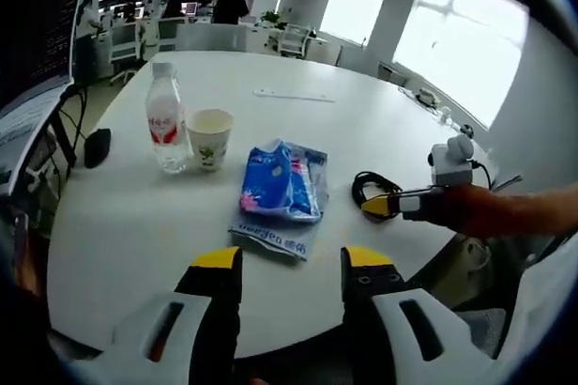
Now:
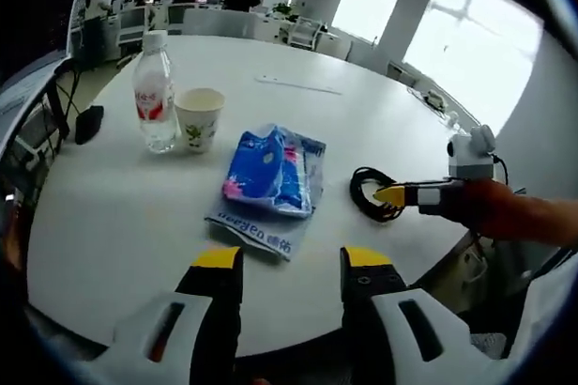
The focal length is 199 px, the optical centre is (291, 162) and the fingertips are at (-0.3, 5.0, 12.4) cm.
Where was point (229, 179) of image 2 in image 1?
[244, 193]
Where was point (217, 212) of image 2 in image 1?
[238, 224]
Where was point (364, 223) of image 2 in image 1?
[367, 223]
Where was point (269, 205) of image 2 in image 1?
[284, 214]
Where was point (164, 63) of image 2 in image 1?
[175, 89]
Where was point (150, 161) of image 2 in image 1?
[165, 181]
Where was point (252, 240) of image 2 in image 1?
[272, 246]
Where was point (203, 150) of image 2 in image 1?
[215, 168]
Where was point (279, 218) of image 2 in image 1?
[292, 224]
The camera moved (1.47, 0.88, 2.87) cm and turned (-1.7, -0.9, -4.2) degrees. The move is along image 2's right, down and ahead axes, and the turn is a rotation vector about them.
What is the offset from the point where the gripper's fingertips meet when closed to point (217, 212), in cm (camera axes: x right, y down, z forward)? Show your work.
In image 1: (238, 224)
Lens distortion: too large to triangulate
Depth by eye: about 20.6 cm
Right of the camera: about -8.3 cm
Down from the camera: about 5.6 cm
Offset = (right, down, depth) - fingertips = (-8.3, 5.6, 20.6) - (-0.3, 5.0, 12.4) = (-8.0, 0.6, 8.2) cm
Between the fingers? no
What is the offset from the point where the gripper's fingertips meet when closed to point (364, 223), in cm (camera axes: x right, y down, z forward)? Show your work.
In image 1: (367, 223)
Lens distortion: small
With the camera's turn undone = (367, 223) rotated by (1.7, 0.9, 4.2) degrees = (365, 222)
Disparity in x = 365 - 364 = 1 px, too small to triangulate
Depth by eye: about 27.5 cm
Right of the camera: about 10.9 cm
Down from the camera: about 9.2 cm
Offset = (right, down, depth) - fingertips = (10.9, 9.2, 27.5) - (-0.3, 5.0, 12.4) = (11.2, 4.2, 15.1) cm
Between the fingers? no
